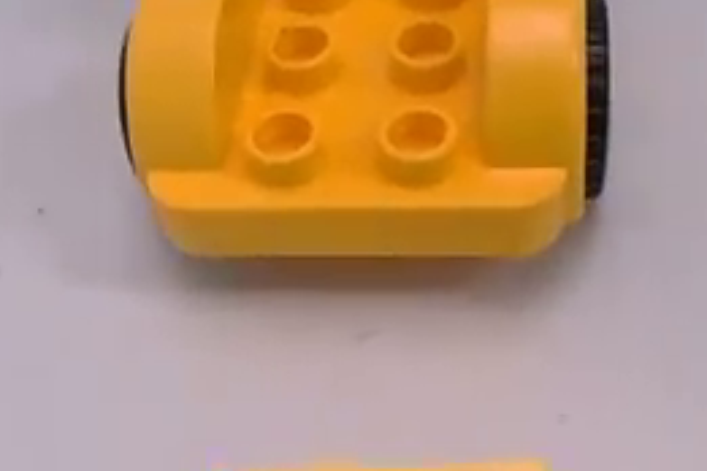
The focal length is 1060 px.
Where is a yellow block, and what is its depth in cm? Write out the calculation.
Pixel: (326, 101)
Edges: (128, 98), (586, 89)
Apparent size = √((586 - 128)² + (98 - 89)²) = 458 px
Actual size ≈ 5.4 cm
Distance = focal length × actual size / apparent size = 1060 × 5.4 / 458 = 12.5 cm
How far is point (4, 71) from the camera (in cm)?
17.3
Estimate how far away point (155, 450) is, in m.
0.130
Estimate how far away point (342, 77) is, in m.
0.136
